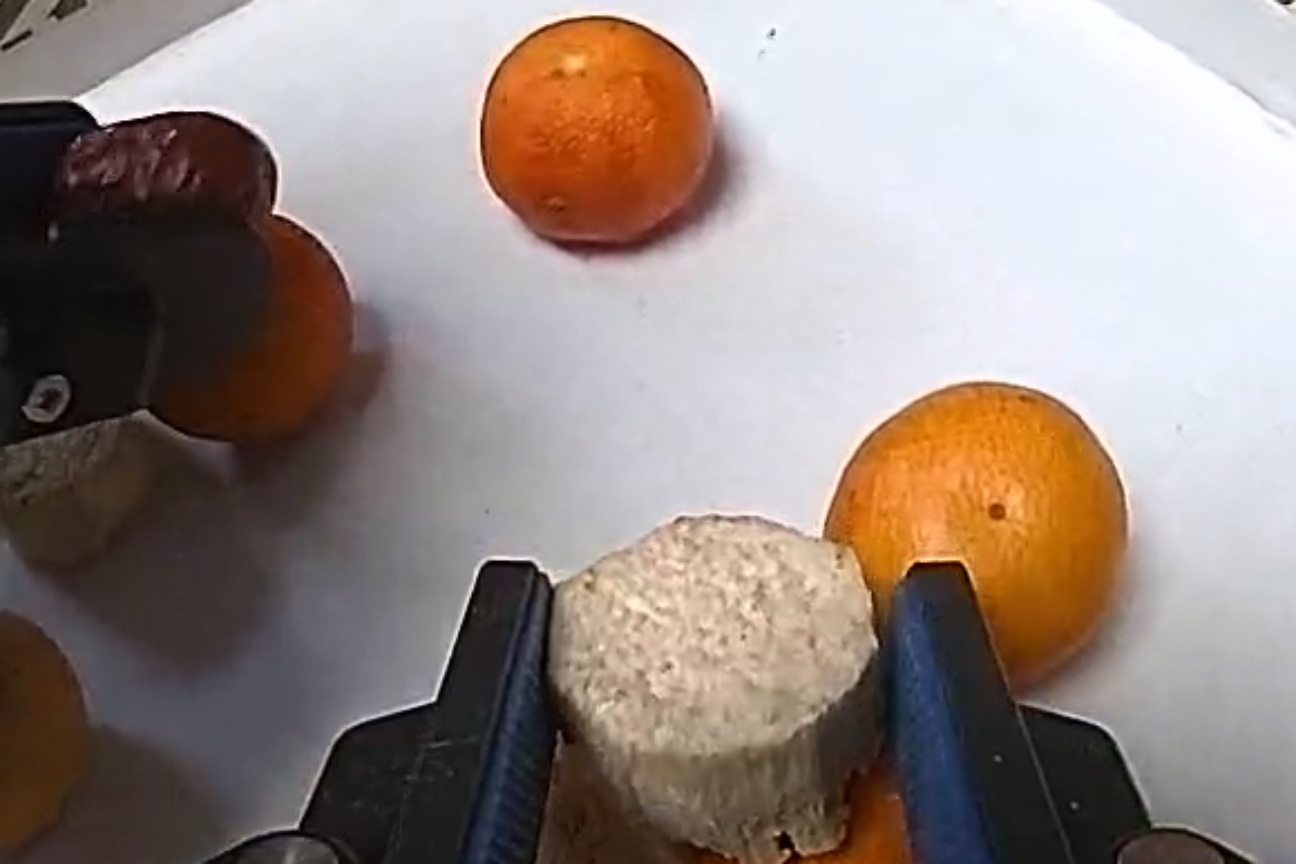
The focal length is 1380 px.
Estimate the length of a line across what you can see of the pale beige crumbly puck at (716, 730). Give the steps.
Physical span: about 3.0 cm
Endpoints: (716, 516), (716, 851)
Span in pixels = 851 - 516 = 335 px
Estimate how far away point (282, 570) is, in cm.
16.5
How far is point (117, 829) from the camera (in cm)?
14.2
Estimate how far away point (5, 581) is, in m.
0.16
